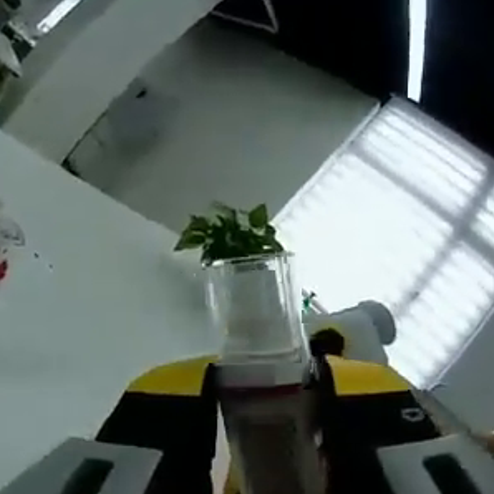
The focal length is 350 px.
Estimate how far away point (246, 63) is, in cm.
332.0
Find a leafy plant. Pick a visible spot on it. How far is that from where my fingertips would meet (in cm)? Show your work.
Where the fingertips would meet: at (257, 334), depth ≈ 12.4 cm
Leafy plant: at (227, 234), depth ≈ 105.4 cm
Forward = object depth - fingertip depth = 105.4 - 12.4 = 93.0 cm
Right of the fingertips ≈ -10.8 cm
Down from the fingertips ≈ 5.6 cm
Straight-line distance = √(forward² + right² + down²) = √(93.0² + (-10.8)² + 5.6²) = 93.8 cm
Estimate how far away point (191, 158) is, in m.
3.048
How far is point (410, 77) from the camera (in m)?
2.231
